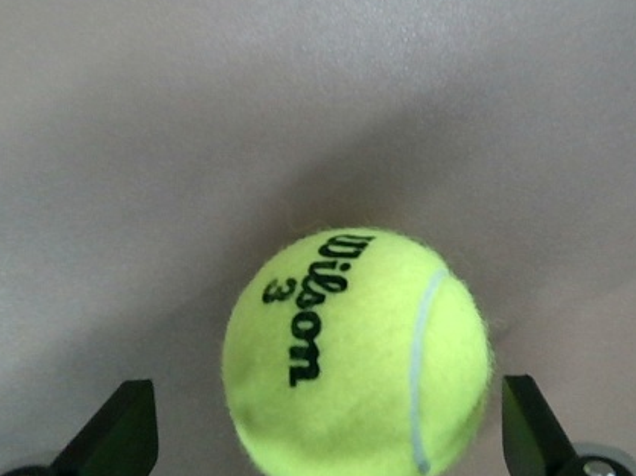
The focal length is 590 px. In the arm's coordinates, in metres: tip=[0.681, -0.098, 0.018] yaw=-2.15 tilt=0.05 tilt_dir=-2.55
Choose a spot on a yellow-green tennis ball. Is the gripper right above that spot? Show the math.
Yellow-green tennis ball: at (356, 350)
Going straight down, the gripper lands at: (330, 388)
Error right in the image ≈ 0.007 m
Error up in the image ≈ 0.026 m
Image right, in the arm's axes = (cos(yaw), sin(yaw)) = (cos(-2.15), sin(-2.15)) = (-0.547, -0.837)
Image up, in the arm's axes = (-sin(yaw), cos(yaw)) = (0.837, -0.547)
Move = error right · image right + error up · image up = 0.007 · (-0.547, -0.837) + 0.026 · (0.837, -0.547) = (0.018, -0.020) m
Goal = tip + move = (0.681, -0.098) + (0.018, -0.020) = (0.699, -0.118) m
Length of the move = √(0.018² + (-0.020)²) = 0.027 m
Lined up (within 0.02 m)? 0.027 ≥ 0.02, so no
